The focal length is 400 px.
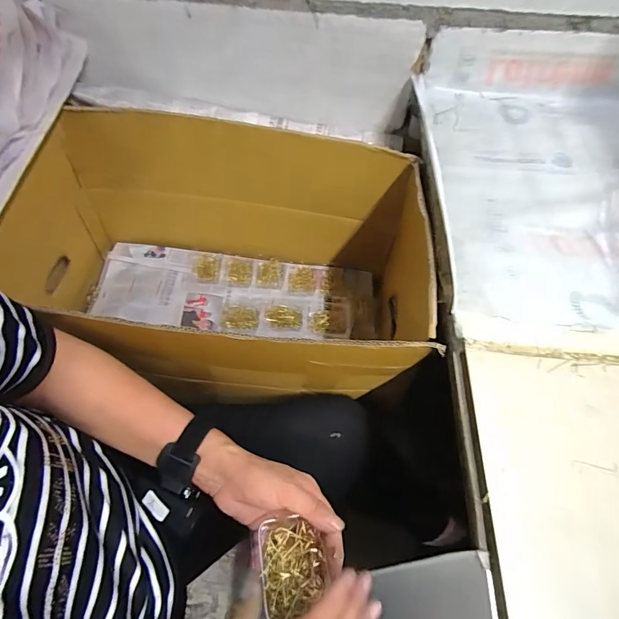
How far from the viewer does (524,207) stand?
53.8 centimetres

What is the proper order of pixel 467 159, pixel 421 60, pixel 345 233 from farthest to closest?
pixel 345 233 > pixel 421 60 > pixel 467 159

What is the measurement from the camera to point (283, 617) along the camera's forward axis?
33.5 cm

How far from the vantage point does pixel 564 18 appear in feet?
1.974

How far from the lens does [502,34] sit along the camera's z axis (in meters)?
0.621

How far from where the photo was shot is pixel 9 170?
513 millimetres

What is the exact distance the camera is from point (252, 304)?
799 mm

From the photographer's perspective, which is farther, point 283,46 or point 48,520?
point 283,46

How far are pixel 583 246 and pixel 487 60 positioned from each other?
36.1 cm

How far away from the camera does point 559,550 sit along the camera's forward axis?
32.8 centimetres

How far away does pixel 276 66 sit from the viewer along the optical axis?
0.685 metres

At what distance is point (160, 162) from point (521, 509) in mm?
716

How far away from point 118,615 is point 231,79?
0.744 metres

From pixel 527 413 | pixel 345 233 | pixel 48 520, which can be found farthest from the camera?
pixel 345 233

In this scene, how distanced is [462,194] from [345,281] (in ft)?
1.109

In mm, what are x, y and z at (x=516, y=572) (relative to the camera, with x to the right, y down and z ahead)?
(165, 209, 319)

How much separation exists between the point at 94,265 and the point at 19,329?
0.607 m

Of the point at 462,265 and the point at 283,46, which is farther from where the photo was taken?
the point at 283,46

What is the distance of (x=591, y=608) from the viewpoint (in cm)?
30.5

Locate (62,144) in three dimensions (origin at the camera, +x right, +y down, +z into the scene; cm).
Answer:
(-40.9, -27.4, 66.4)

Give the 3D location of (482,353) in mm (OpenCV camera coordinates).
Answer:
(184, 47, 426)

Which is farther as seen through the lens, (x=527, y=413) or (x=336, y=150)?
(x=336, y=150)

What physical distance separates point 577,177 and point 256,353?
1.719 feet
